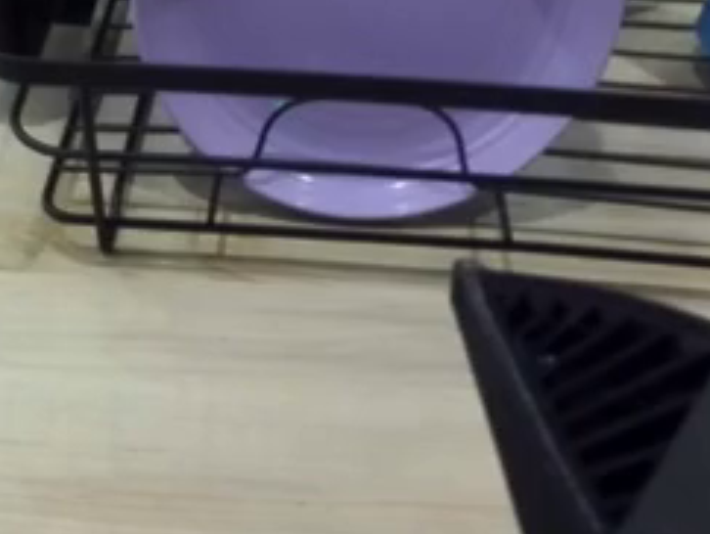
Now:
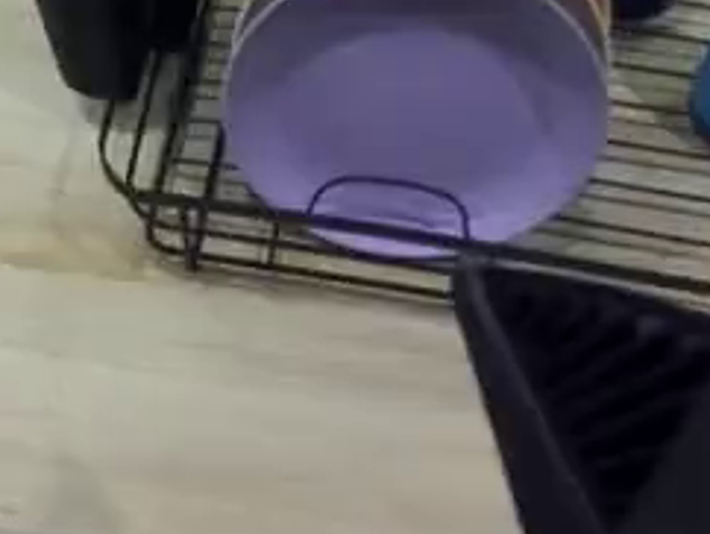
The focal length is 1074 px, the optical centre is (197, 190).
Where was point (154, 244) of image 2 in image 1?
[54, 216]
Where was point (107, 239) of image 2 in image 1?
out of view
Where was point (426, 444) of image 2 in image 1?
[456, 430]
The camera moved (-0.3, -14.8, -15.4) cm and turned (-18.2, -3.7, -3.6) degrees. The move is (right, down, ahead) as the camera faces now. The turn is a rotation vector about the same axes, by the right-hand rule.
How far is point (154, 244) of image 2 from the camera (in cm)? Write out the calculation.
Match in image 1: (54, 216)
Lens distortion: small
Without the rotation = (54, 216) rotated by (18.2, 3.7, 3.6) degrees = (129, -141)
Parallax in y = -141 - 244 = -385 px
Pixels from centre = -141 - 190 = -331 px
Depth = (focal length · move down - pixels from centre · move ahead) / parallax = (1074 · (-14.8) - (-331) · (-15.4)) / (-385) = (-15895.2 - 5097.4) / (-385) = -20992.6 / (-385) = 54.5 cm
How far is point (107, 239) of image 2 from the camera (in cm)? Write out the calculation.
Match in image 1: out of view, so can't triangulate
Depth ≈ 56.4 cm
